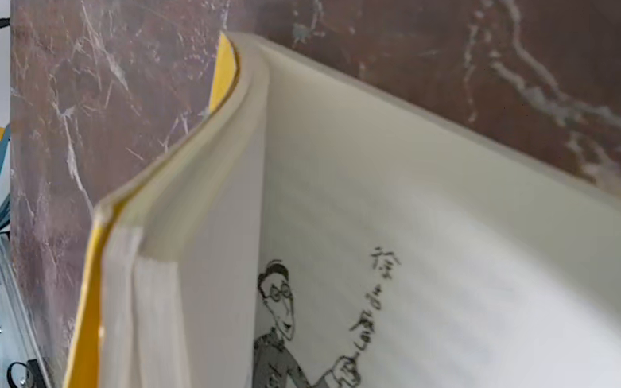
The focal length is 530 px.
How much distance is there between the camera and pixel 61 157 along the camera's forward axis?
39.9 centimetres

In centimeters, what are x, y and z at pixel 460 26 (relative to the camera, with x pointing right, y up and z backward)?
(3.2, 3.6, -13.9)

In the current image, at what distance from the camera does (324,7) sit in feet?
0.561

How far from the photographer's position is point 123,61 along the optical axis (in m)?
0.289

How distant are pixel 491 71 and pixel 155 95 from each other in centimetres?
17.4

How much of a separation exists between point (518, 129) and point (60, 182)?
1.207 ft

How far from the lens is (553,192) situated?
12.7 centimetres

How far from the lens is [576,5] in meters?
0.122

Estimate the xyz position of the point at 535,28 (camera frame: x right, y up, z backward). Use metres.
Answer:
(0.043, 0.031, -0.127)

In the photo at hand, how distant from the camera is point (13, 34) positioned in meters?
0.494

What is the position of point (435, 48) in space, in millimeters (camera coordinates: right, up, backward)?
(28, 32, -144)

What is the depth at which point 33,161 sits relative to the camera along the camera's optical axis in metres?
0.471

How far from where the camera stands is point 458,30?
14.0 cm

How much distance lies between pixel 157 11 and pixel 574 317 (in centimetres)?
20.8

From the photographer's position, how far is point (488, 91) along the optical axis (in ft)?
0.445
